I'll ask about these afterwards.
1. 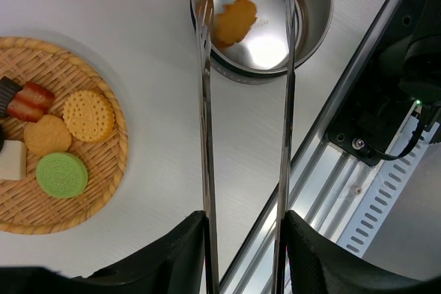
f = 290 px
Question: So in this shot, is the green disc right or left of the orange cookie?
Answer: left

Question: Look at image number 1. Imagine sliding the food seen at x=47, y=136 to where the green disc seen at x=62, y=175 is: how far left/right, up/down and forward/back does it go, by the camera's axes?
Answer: 1.5 cm to the right / 3.7 cm down / 0.1 cm back

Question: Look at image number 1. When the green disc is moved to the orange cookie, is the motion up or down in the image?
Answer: up

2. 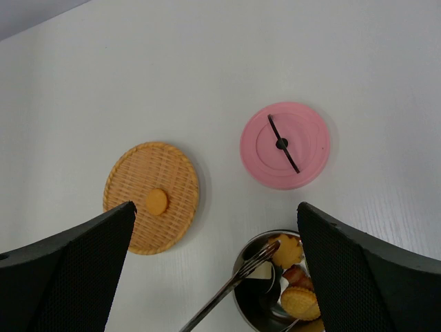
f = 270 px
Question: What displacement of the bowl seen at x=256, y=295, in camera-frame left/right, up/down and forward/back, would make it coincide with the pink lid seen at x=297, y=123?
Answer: 6.1 cm to the right / 22.2 cm up / 3.4 cm forward

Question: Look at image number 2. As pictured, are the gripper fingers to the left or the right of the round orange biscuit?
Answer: left

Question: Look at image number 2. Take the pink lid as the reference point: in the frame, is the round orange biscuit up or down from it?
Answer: down

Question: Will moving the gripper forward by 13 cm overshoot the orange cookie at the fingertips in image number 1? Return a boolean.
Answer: false

